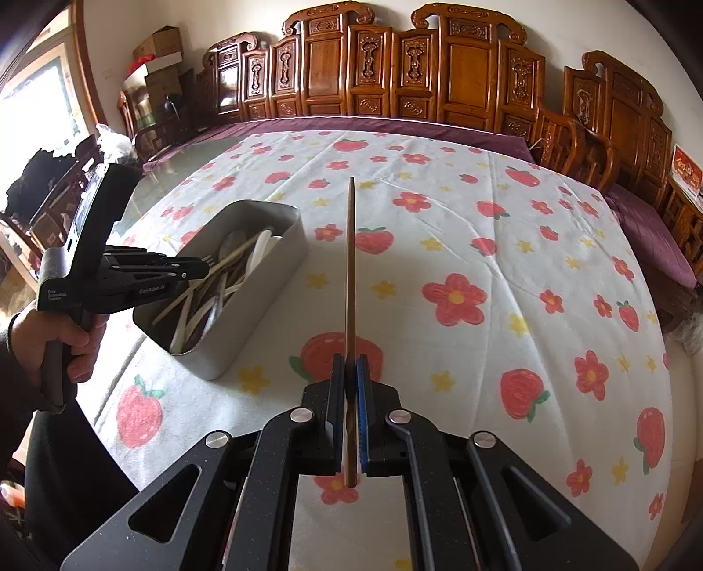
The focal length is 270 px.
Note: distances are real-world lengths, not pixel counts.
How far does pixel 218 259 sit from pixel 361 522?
33.5cm

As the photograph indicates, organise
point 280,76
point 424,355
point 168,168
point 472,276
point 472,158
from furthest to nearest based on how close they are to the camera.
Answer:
point 280,76 > point 168,168 > point 472,158 > point 472,276 > point 424,355

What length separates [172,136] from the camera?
4.210ft

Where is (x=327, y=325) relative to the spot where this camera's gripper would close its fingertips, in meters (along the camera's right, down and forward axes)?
(-0.022, -0.009, 0.129)

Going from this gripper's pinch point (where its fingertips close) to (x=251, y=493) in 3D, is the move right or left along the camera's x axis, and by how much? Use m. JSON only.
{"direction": "left", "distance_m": 0.024}

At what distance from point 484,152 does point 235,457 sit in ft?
2.222

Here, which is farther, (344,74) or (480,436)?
(344,74)

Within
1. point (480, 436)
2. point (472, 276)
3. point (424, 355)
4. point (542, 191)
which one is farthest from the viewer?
point (542, 191)

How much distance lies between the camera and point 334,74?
1013mm

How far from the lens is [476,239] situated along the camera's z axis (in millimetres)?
319

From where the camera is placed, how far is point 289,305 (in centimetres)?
27.8

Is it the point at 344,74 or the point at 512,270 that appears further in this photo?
the point at 344,74

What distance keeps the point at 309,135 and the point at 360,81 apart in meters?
0.727

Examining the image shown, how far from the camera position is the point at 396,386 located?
0.705ft

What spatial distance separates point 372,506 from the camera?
0.509 feet

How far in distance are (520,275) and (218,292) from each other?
13.47 inches

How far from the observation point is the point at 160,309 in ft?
0.843

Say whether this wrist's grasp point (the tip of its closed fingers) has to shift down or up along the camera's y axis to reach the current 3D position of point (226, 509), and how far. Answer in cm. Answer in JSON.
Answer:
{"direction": "down", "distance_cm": 2.0}

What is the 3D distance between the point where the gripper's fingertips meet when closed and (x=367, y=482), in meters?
0.110

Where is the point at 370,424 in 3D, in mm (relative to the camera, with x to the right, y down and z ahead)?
(6, 40, 77)

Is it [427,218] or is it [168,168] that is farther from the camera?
[168,168]

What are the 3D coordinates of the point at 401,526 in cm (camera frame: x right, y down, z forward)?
(3.8, 16.9, 14.2)

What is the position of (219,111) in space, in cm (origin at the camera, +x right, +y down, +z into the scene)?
(-88.5, -125.1, 135.8)

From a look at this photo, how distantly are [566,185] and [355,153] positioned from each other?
0.484 metres

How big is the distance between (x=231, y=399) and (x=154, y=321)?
0.453ft

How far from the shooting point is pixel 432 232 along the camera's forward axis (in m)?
0.332

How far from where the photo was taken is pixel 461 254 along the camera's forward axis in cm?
30.4
